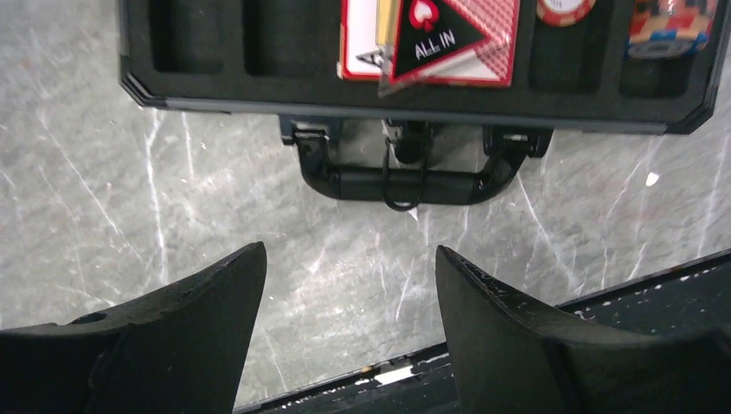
1. Who's closer to the camera, the spot at pixel 198,22 or the black base rail at 621,293?
A) the spot at pixel 198,22
B) the black base rail at 621,293
A
2. Let me know how far beyond the red deck at 500,54 the case handle at 405,177 sits along the viewing direction.
A) 2cm
B) 5cm
B
3. Compare the depth of the spot at pixel 627,113 and the spot at pixel 169,180; which is closer to the camera?
A) the spot at pixel 627,113
B) the spot at pixel 169,180
A
4. How much distance lies between the red deck at 500,54 and the case handle at 405,177, point to point?
A) 15cm
B) 9cm
B
